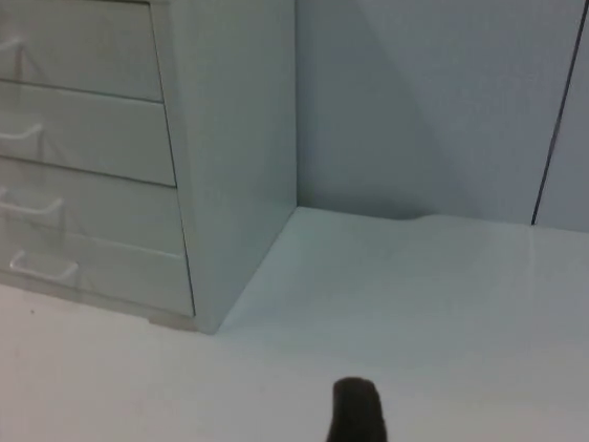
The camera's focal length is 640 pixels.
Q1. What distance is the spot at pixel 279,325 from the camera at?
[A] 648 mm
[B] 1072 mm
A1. [A] 648 mm

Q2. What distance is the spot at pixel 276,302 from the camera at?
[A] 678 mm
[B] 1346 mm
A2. [A] 678 mm

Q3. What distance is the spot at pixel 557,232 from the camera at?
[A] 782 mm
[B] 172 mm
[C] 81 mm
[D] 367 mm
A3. [A] 782 mm

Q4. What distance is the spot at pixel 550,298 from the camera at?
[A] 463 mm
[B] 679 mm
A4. [B] 679 mm

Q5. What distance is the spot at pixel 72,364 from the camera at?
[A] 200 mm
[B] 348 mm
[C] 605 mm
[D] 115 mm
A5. [C] 605 mm

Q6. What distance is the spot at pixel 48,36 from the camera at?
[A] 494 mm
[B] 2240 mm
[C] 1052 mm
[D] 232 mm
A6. [A] 494 mm

